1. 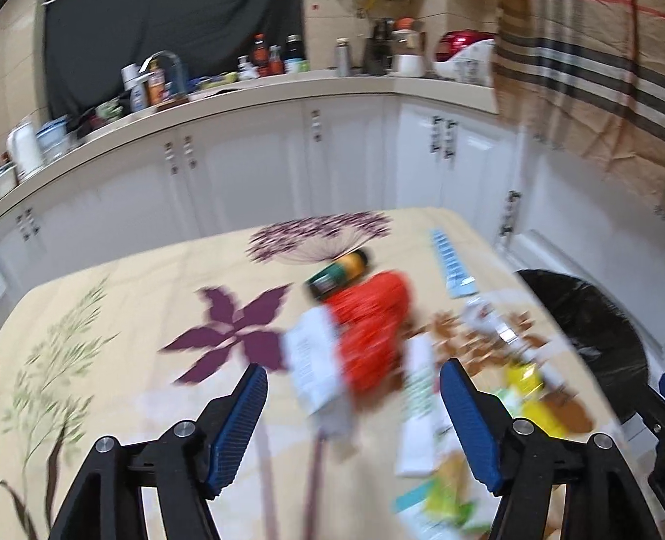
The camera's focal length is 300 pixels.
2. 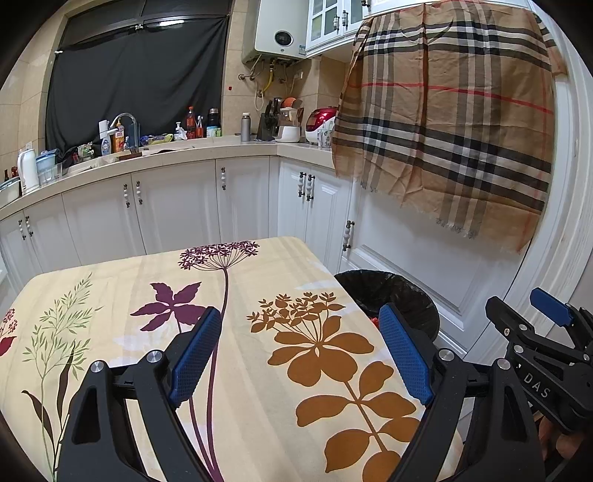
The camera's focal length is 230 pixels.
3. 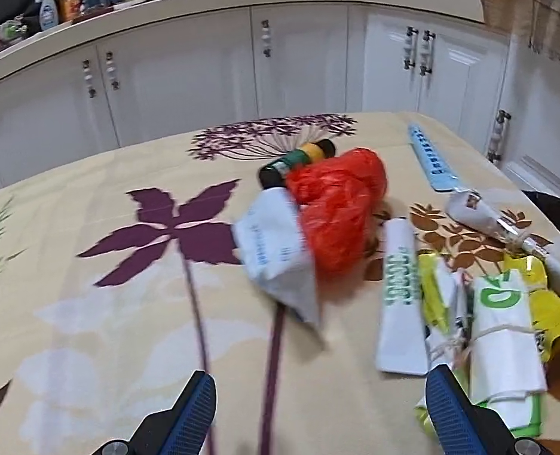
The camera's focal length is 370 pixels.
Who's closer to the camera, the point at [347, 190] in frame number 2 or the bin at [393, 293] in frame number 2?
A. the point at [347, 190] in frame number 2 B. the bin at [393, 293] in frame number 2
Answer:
B
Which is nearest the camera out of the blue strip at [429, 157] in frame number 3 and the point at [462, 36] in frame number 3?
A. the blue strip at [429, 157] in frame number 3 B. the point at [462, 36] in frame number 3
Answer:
A
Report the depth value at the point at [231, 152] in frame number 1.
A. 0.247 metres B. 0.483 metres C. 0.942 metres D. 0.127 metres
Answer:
C
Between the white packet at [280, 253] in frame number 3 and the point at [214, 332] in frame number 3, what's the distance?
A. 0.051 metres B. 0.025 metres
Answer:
A
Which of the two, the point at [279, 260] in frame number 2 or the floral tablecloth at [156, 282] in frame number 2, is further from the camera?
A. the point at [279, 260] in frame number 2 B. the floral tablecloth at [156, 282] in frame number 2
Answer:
A
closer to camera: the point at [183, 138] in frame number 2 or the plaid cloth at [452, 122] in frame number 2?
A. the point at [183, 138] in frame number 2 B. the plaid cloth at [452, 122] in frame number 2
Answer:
B
